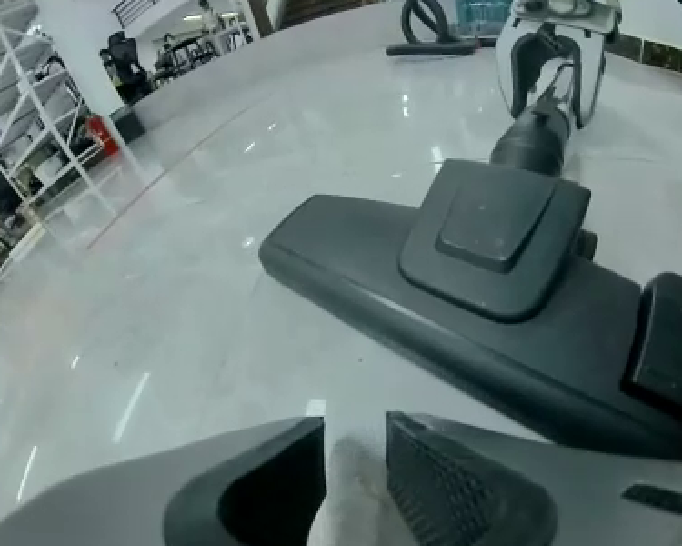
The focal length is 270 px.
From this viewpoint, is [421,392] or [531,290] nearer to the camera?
[531,290]

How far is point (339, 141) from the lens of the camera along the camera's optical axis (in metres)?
0.345

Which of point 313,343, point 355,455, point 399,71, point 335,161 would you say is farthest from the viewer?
point 399,71

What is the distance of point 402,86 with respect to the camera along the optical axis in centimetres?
50.0

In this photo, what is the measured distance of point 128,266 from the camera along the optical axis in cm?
28.2

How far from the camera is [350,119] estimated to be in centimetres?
40.5

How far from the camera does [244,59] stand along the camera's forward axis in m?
1.738

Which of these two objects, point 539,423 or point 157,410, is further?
point 157,410

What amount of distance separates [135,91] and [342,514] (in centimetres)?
504.9

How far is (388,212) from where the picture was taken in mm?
153

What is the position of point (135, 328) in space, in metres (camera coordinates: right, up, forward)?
(-0.174, -0.046, 0.200)

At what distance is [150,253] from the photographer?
28.2 cm

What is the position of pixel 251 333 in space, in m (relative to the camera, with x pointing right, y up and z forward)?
(-0.055, -0.037, 0.163)

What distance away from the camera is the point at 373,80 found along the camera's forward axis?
2.023ft

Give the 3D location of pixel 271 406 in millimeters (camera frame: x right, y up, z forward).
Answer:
(-35, -67, 127)

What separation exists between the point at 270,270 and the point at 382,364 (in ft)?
0.318

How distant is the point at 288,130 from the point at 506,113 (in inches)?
13.72

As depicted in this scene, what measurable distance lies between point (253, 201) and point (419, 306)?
23.6 cm

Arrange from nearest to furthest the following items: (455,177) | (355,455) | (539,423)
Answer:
1. (539,423)
2. (355,455)
3. (455,177)

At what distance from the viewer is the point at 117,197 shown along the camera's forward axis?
57.4cm

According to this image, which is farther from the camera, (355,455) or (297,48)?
(297,48)

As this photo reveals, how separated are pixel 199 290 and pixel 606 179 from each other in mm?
354

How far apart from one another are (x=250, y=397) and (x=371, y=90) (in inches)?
24.51
